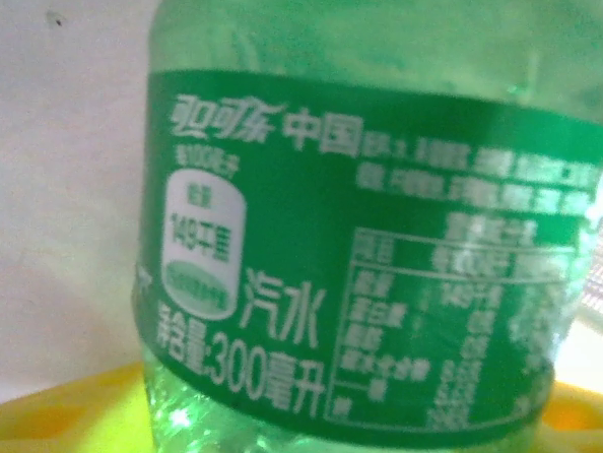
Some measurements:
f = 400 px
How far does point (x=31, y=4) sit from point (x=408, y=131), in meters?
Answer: 0.076 m
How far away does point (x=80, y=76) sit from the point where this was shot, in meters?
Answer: 0.080 m
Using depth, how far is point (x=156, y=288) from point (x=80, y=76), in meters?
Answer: 0.048 m
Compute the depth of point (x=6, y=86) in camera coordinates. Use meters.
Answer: 0.078 m
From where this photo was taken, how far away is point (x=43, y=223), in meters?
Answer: 0.085 m
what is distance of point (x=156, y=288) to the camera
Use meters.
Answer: 0.064 m
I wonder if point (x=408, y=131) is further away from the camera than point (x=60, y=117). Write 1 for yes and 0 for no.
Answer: 0
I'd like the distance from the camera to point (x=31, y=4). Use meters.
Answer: 0.076 m
